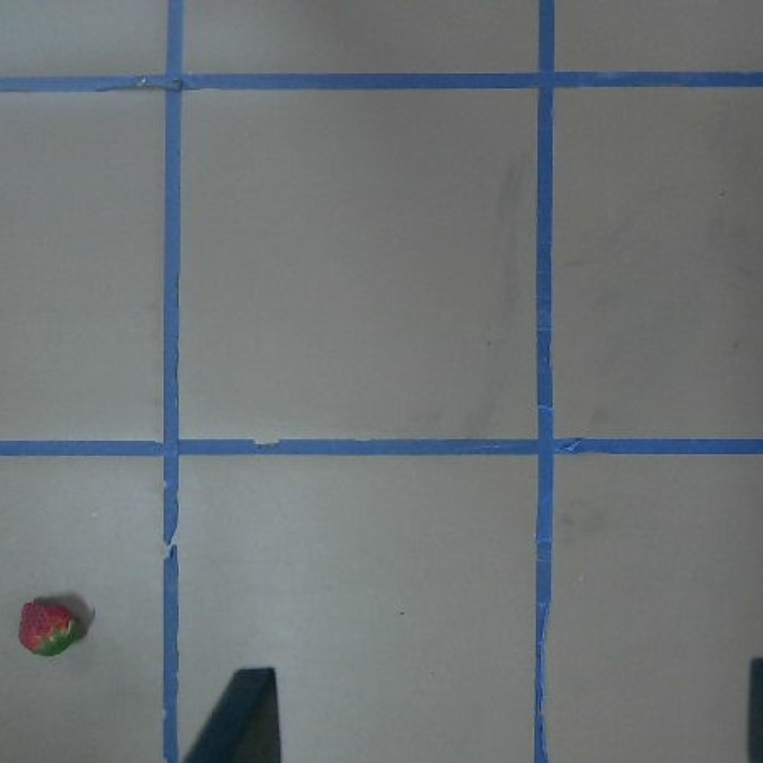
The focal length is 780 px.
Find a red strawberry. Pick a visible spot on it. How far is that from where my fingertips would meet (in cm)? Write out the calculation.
Where the fingertips would meet: at (508, 681), depth ≈ 16.0 cm
Red strawberry: at (52, 626), depth ≈ 48.6 cm
Ahead = object depth - fingertip depth = 48.6 - 16.0 = 32.6 cm
Right of the fingertips ≈ -26.2 cm
Down from the fingertips ≈ 8.3 cm
Straight-line distance = sqrt(ahead^2 + right^2 + down^2) = sqrt(32.6^2 + (-26.2)^2 + 8.3^2) = 42.6 cm
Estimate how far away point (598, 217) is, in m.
0.50
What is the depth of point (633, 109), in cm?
49.9
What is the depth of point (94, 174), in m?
0.50
